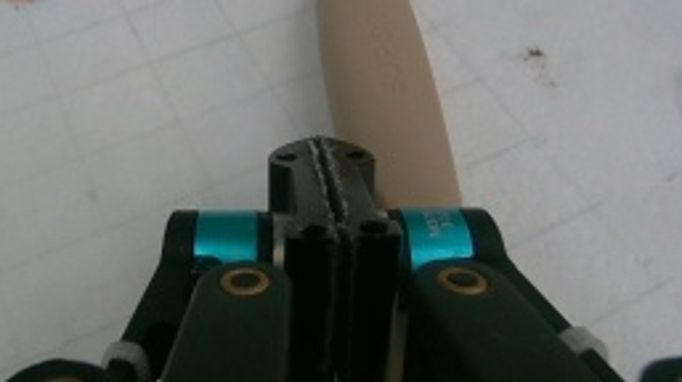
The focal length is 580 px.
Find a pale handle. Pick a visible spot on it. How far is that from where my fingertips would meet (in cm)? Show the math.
Where the fingertips would meet: pixel (302, 202), depth ≈ 11.2 cm
Pale handle: pixel (383, 102), depth ≈ 10.1 cm
Ahead = object depth - fingertip depth = 10.1 - 11.2 = -1.1 cm
Right of the fingertips ≈ 1.3 cm
Down from the fingertips ≈ -1.8 cm
Distance = √(ahead² + right² + down²) = √((-1.1)² + 1.3² + (-1.8)²) = 2.5 cm
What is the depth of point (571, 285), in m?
0.114
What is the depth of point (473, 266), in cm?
7.0
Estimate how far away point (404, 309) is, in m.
0.075
